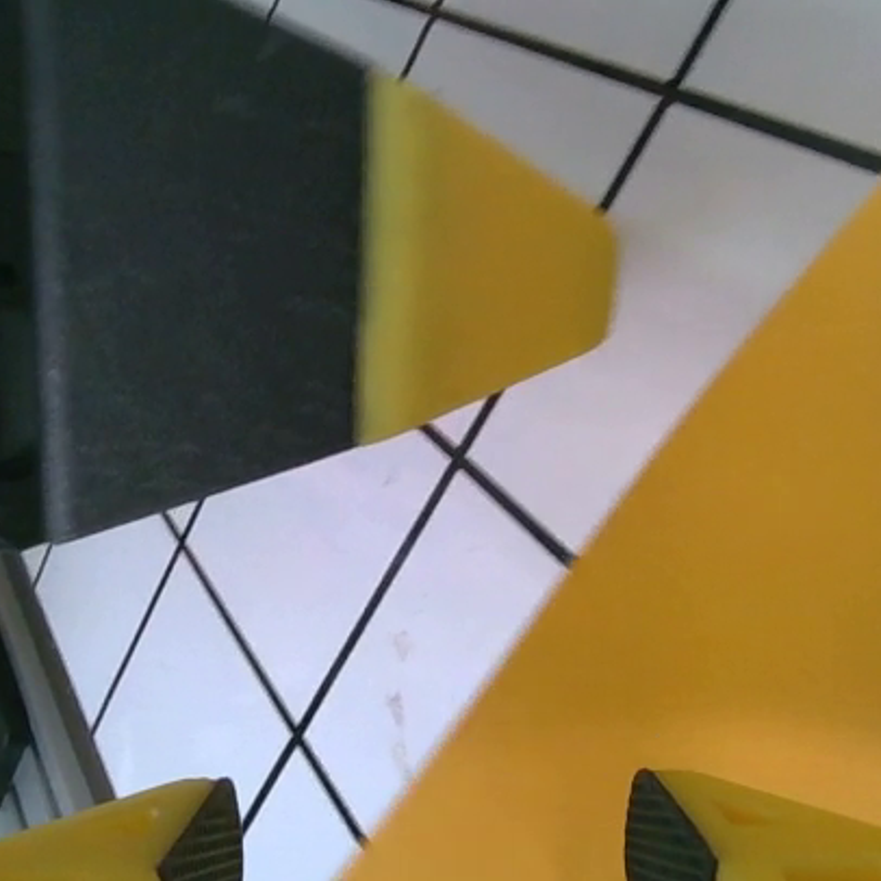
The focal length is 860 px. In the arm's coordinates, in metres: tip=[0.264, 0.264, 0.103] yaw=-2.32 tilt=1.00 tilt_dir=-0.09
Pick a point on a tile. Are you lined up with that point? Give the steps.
Tile: at (858, 59)
Spot straight below the gripper: (785, 779)
Error right in the picture ~ 0.033 m
Error up in the picture ~ 0.135 m
Picture right, in the arm's axes = (cos(yaw), sin(yaw)) = (cos(-2.32), sin(-2.32)) = (-0.681, -0.732)
Picture up, in the arm's axes = (-sin(yaw), cos(yaw)) = (0.732, -0.681)
Move = error right * picture right + error up * picture up = 0.033 * (-0.681, -0.732) + 0.135 * (0.732, -0.681) = (0.076, -0.116) m
New position = tip + move = (0.264, 0.264) + (0.076, -0.116) = (0.340, 0.148) m
Distance to move = sqrt(0.076**2 + (-0.116)**2) = 0.139 m
Lined up (within 0.02 m)? 0.139 >= 0.02, so no
